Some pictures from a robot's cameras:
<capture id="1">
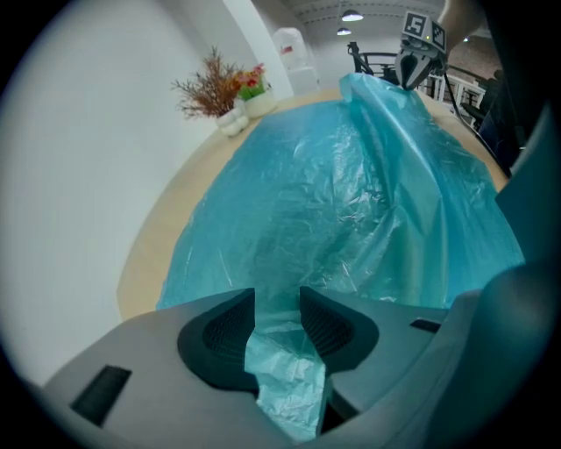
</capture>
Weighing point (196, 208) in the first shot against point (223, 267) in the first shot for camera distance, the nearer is point (223, 267) in the first shot.
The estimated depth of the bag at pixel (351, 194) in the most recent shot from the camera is 122 millimetres.
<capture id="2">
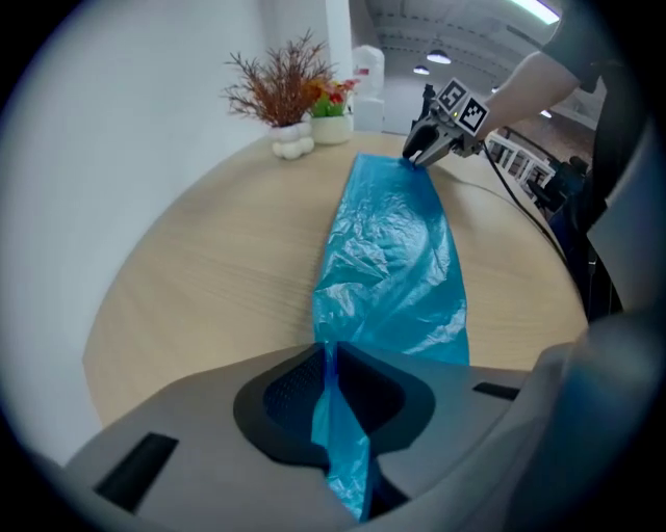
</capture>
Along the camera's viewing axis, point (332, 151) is 367 millimetres out.
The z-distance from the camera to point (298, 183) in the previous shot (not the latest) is 144 millimetres.
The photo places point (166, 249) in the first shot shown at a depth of 226 millimetres.
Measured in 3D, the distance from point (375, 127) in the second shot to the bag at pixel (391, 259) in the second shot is 1582 millimetres.
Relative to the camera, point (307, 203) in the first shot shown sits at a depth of 132 millimetres.
